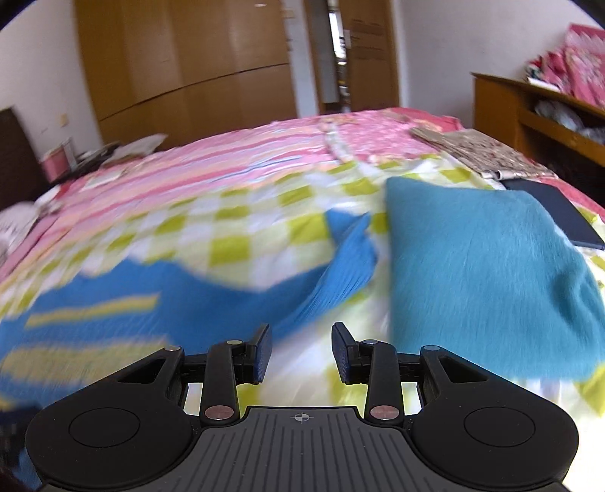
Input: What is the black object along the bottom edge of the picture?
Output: It is the robot's two-fingered gripper.
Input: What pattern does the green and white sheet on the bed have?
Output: A checked pattern
Input: Which one's nearer, the folded teal garment at [488, 279] or the point at [382, 294]?
Output: the folded teal garment at [488, 279]
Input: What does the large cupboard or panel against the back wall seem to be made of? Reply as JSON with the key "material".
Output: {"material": "wood"}
